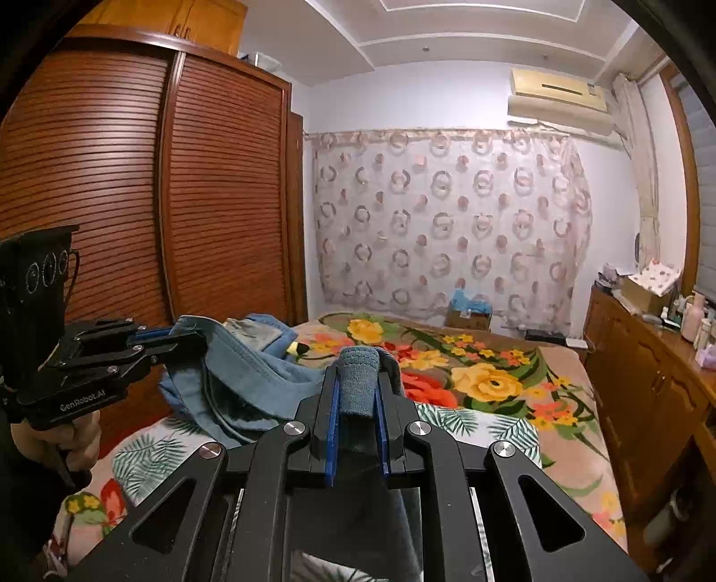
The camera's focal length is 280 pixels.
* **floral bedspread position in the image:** [492, 385]
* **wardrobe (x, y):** [134, 188]
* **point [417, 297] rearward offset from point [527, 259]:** 47 cm
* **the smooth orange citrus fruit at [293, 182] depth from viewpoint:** can't see any smooth orange citrus fruit
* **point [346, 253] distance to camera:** 245 cm
